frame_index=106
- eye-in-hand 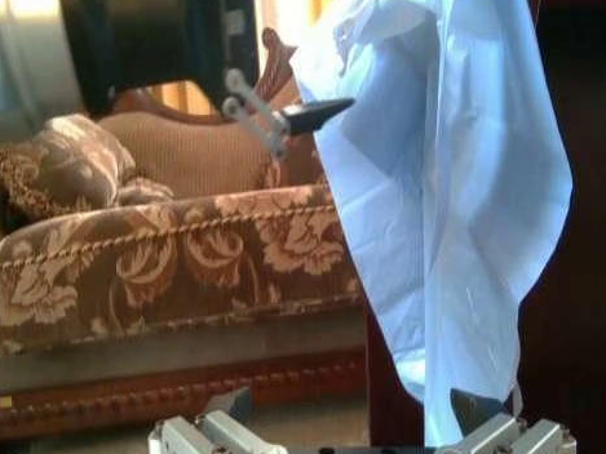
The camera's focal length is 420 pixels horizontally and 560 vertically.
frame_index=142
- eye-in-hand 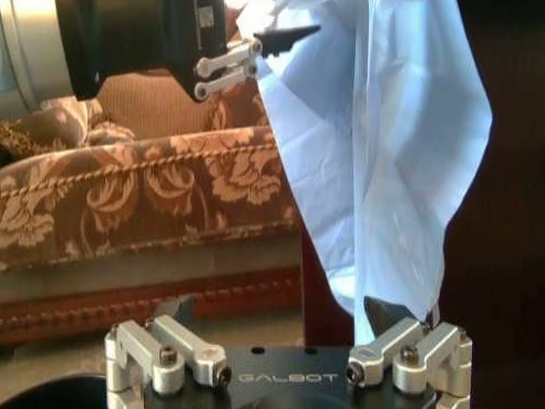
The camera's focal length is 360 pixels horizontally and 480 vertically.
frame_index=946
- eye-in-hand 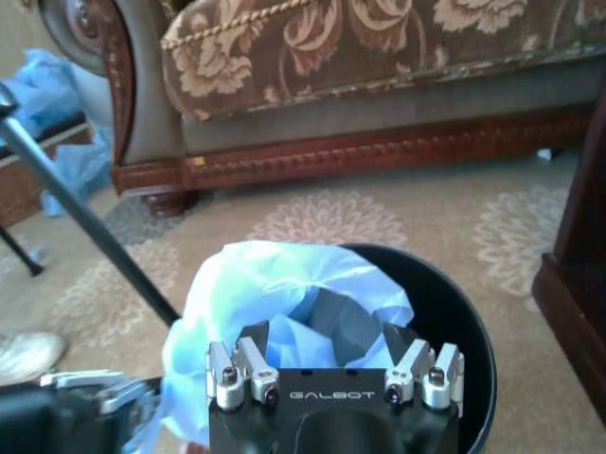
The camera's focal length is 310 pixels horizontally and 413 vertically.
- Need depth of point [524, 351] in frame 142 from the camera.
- It's roughly 78.2cm from the lens.
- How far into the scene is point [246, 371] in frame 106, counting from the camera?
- Depth: 105.8cm.
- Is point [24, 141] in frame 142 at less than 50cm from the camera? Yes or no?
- No.
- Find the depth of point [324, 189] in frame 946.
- Its depth is about 101.3cm.
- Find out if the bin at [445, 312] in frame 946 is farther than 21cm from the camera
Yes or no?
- Yes.
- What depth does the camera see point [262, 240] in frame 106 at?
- 97.4cm, roughly.
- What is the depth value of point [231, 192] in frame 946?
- About 109.5cm.
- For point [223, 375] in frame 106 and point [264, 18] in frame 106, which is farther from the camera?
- Point [264, 18] in frame 106.
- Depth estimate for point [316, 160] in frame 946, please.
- It's about 88.8cm away.
